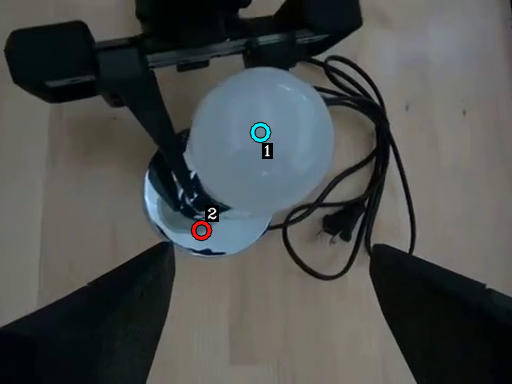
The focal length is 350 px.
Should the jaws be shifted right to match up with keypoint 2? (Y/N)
N
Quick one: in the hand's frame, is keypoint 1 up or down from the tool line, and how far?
up 3.2cm
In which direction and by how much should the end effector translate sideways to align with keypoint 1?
left 0.3cm
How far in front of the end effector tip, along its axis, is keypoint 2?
13.7cm
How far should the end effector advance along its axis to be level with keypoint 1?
3.4cm
